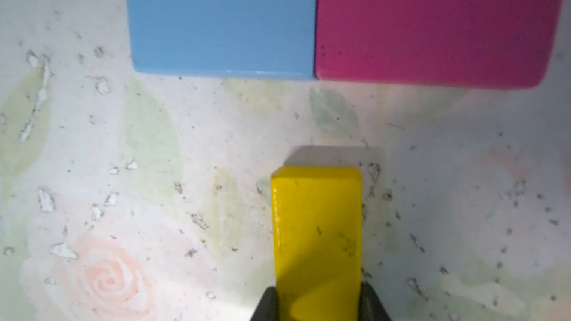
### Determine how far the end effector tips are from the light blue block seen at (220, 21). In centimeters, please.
~9.3 centimeters.

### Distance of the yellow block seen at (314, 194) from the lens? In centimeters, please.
~7.9 centimeters.

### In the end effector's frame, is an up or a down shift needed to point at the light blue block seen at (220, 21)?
Up.

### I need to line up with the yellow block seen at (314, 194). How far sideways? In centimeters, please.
0.3 centimeters to the left.

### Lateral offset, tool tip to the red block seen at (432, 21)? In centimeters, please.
2.7 centimeters to the right.

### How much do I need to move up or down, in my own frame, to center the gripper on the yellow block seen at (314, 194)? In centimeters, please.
4.0 centimeters up.

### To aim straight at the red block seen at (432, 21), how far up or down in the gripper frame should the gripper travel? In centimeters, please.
8.6 centimeters up.

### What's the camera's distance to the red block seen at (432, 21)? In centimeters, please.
~6.5 centimeters.

